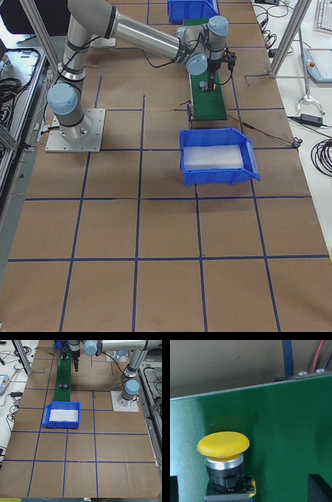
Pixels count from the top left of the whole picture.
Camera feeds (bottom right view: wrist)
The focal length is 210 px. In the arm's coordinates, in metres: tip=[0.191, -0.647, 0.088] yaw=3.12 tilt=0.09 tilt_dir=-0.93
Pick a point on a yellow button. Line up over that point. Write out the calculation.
Yellow button: pixel (223, 451)
Going straight down, the gripper lands at: (241, 478)
Gap right in the picture ≈ -0.012 m
Gap up in the picture ≈ 0.023 m
Picture right, in the arm's axes = (cos(yaw), sin(yaw)) = (cos(3.12), sin(3.12)) = (-1.000, 0.022)
Picture up, in the arm's axes = (-sin(yaw), cos(yaw)) = (-0.022, -1.000)
Move = gap right × picture right + gap up × picture up = -0.012 × (-1.000, 0.022) + 0.023 × (-0.022, -1.000) = (0.011, -0.023) m
Goal = tip + move = (0.191, -0.647) + (0.011, -0.023) = (0.202, -0.670) m
Length of the move = √(0.011² + (-0.023)²) = 0.025 m
Lined up to begin with (within 0.02 m)? 0.025 ≥ 0.02, so no
